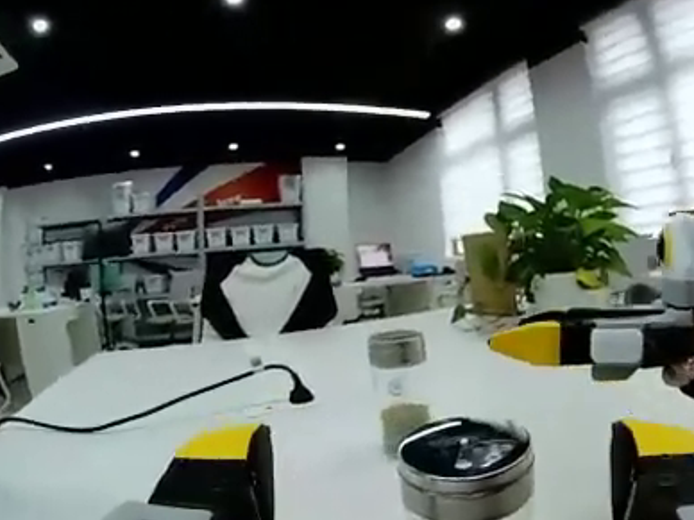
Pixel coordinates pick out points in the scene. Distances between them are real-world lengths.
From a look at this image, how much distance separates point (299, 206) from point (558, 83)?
3693mm

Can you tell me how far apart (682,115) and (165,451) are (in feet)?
8.889

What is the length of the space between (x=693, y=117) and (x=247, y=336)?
8.490ft

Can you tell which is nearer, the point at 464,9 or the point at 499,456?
the point at 499,456

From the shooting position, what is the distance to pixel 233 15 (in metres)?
2.517

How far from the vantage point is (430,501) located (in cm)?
11.1

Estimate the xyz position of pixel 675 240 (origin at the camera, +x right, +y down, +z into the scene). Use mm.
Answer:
(195, -13, 163)

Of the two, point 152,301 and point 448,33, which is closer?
point 448,33

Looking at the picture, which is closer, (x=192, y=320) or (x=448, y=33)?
(x=448, y=33)

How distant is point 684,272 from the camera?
0.152 m

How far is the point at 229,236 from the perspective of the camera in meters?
4.923

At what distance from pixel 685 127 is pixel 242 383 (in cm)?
255.0

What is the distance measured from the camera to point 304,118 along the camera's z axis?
16.175ft

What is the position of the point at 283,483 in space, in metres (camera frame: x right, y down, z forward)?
(-0.071, 0.204, 0.305)

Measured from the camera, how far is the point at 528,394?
1.406 ft

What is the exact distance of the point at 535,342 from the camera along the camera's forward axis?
0.672ft

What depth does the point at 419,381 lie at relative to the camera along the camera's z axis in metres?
0.332

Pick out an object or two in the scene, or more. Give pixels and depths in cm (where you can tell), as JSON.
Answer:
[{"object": "white table", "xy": [129, 454]}, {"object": "black cable", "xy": [167, 406]}, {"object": "potted plant", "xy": [560, 240], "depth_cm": 75.6}]
